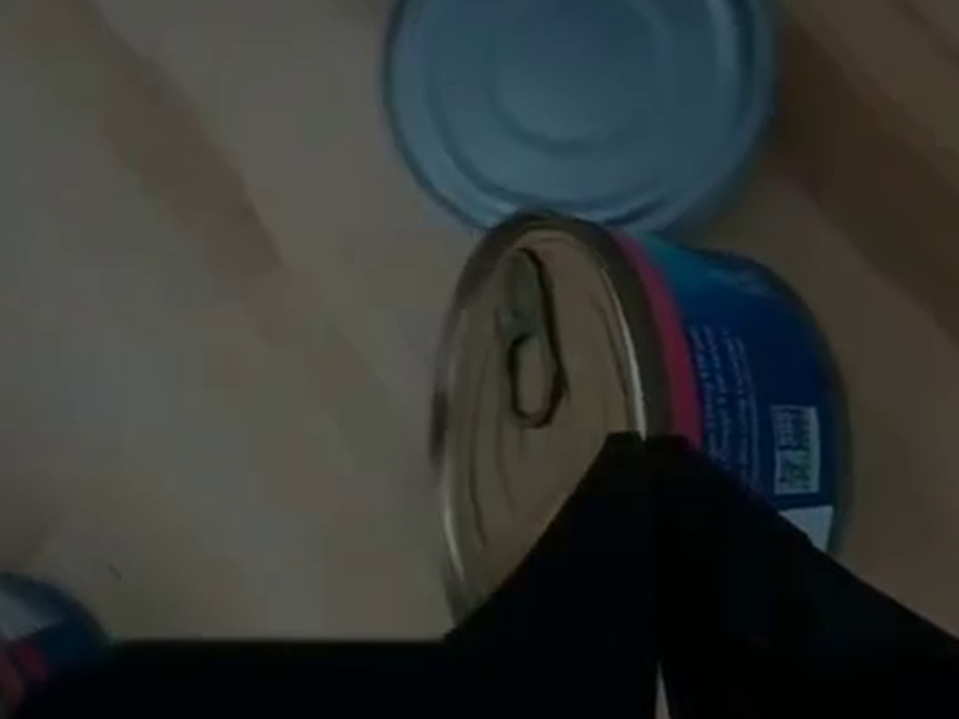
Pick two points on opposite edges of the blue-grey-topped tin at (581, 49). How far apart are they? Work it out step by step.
True span ≈ 8.3 cm
Edges: (388, 44), (775, 56)
Span in the image = √((775 − 388)² + (56 − 44)²) = 387 px
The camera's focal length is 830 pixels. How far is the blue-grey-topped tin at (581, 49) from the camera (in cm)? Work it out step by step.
Distance from the camera = focal length × true span / span in the image = 830 × 8.3 / 387 = 17.8 cm
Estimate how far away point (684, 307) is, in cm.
13.2
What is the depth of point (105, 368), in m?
0.217
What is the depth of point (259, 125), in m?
0.217
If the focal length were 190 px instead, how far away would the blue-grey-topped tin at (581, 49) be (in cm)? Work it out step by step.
Distance from the camera = focal length × true span / span in the image = 190 × 8.3 / 387 = 4.1 cm
